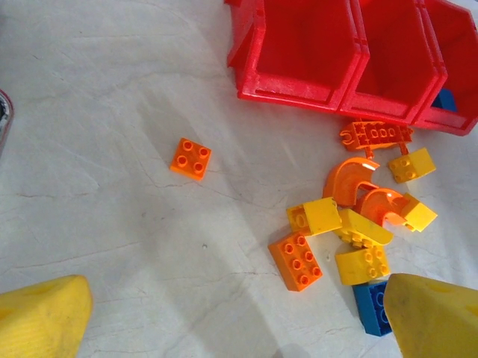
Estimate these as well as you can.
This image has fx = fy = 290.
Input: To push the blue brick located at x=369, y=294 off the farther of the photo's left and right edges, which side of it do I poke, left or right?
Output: right
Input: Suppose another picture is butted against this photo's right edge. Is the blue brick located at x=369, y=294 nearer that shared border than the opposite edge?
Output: yes
